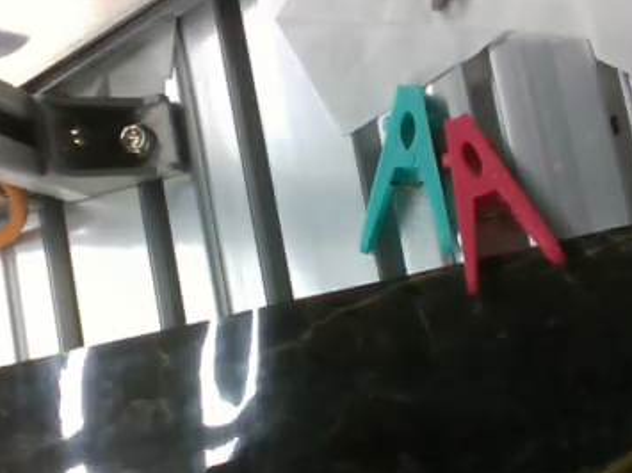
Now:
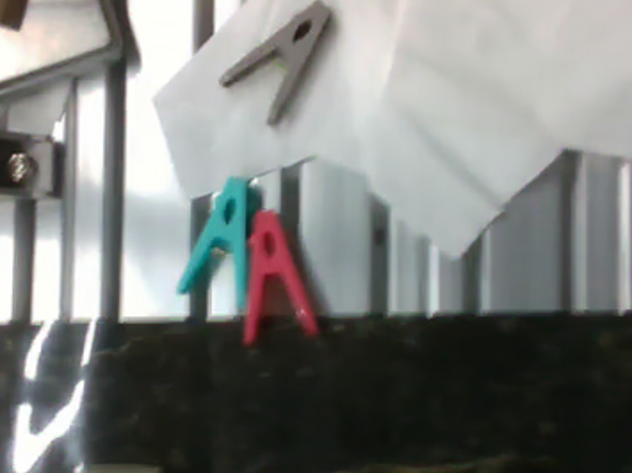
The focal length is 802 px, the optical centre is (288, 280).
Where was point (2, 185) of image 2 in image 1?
[119, 165]
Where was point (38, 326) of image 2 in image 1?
[196, 329]
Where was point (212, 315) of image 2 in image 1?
[412, 273]
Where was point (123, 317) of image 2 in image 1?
[297, 298]
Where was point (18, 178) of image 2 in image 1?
[136, 154]
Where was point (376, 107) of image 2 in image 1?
out of view
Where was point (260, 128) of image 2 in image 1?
[425, 17]
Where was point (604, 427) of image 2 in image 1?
out of view
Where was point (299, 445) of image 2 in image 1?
[571, 421]
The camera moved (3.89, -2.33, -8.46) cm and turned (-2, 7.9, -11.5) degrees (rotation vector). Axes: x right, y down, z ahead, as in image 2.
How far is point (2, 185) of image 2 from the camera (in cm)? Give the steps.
Match in image 1: (119, 165)
Lens distortion: small
Without the rotation = (119, 165) rotated by (2, -7.9, 11.5) degrees = (29, 87)
Shift in y = 87 - 185 = -98 px
Pixels from centre = 87 - 280 = -193 px
Depth = (focal length * move down - pixels from centre * move ahead) / shift = (802 * (-2.33) - (-193) * (-8.46)) / (-98) = (-1868.66 - 1632.78) / (-98) = -3501.44 / (-98) = 35.7 cm
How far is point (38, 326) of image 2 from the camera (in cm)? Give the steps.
Match in image 1: (196, 329)
Lens distortion: small
Without the rotation = (196, 329) rotated by (2, -7.9, 11.5) degrees = (77, 271)
Shift in y = 271 - 326 = -55 px
Pixels from centre = 271 - 280 = -9 px
Depth = (focal length * move down - pixels from centre * move ahead) / shift = (802 * (-2.33) - (-9) * (-8.46)) / (-55) = (-1868.66 - 76.14) / (-55) = -1944.8 / (-55) = 35.4 cm
